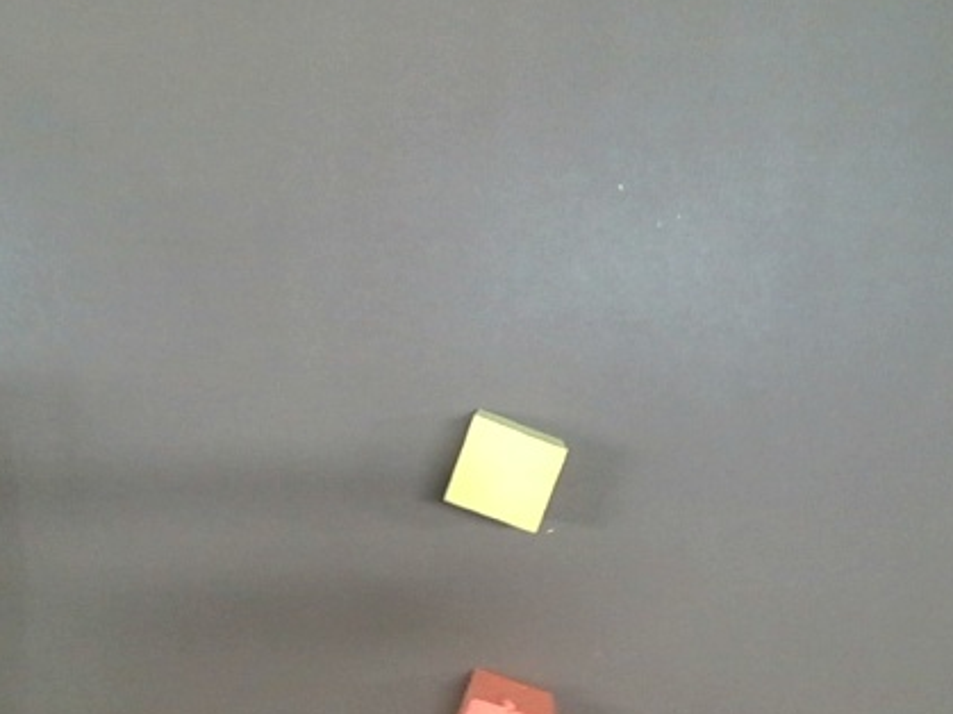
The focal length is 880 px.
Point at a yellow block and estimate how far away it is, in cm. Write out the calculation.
Location: (508, 467)
Endpoints: (489, 517), (523, 426)
Size in the image = √((523 - 489)² + (517 - 426)²) = 97 px
Real size ≈ 6.2 cm
Distance from the camera = focal length × real size / size in the image = 880 × 6.2 / 97 = 56.2 cm
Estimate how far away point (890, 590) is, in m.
0.622
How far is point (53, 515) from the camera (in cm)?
63.8
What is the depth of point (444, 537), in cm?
62.9
